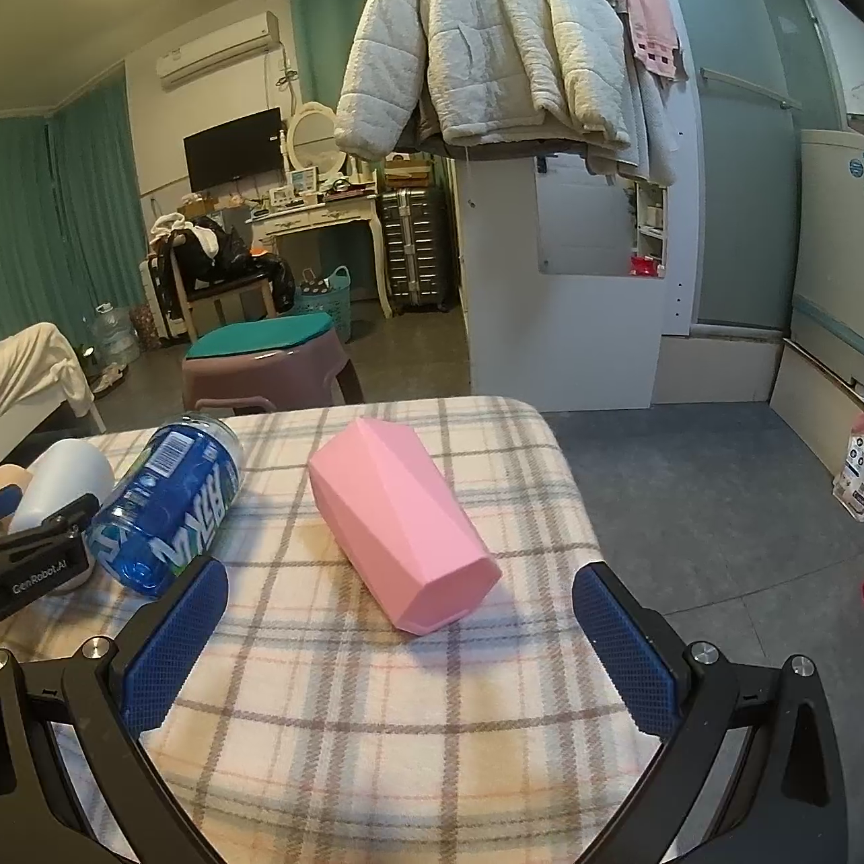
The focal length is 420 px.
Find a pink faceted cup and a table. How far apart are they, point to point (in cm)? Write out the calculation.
Pink faceted cup: at (402, 520), depth: about 16.8 cm
Table: at (416, 729), depth: about 13.6 cm
Difference in the image plane: about 8.3 cm
Depth difference = 16.8 - 13.6 = 3.2 cm
Total distance = sqrt(difference in the image plane^2 + depth difference^2) = sqrt(8.3^2 + 3.2^2) = 8.9 cm
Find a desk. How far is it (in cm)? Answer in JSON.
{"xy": [375, 715], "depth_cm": 14.4}
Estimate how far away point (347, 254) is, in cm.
225.2
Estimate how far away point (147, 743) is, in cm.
12.6
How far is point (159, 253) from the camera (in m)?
1.48
